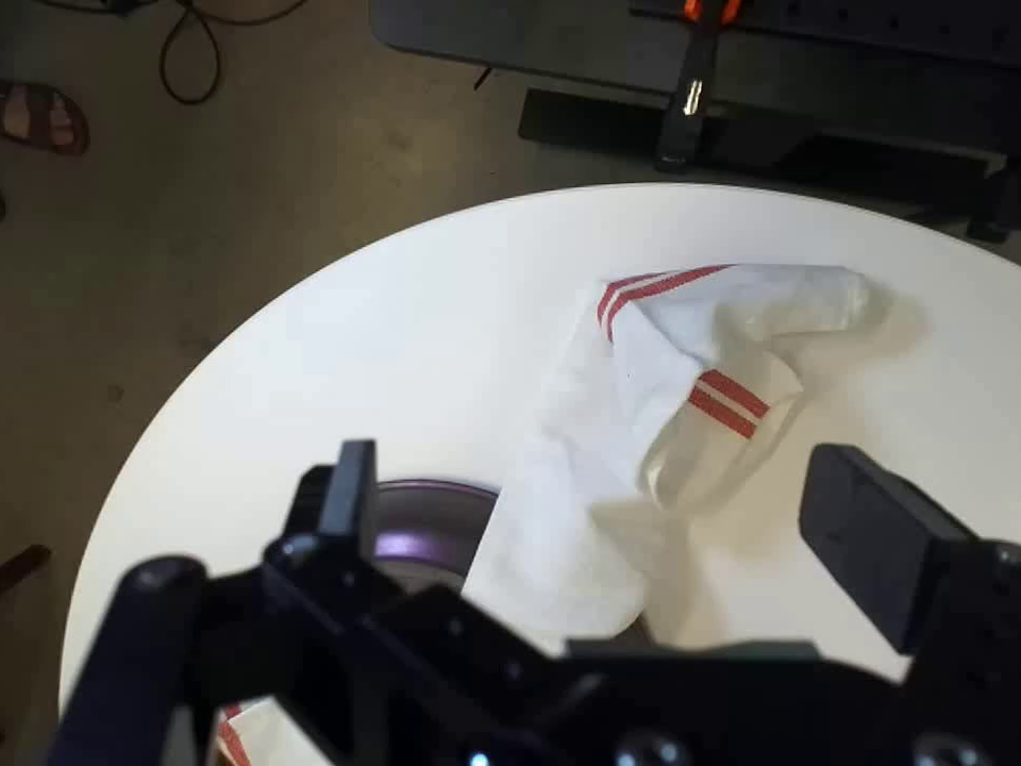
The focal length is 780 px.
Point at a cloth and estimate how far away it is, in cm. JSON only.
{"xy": [668, 397], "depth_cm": 43.6}
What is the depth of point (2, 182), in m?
1.59
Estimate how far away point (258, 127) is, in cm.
144.5
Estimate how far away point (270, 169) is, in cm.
145.3
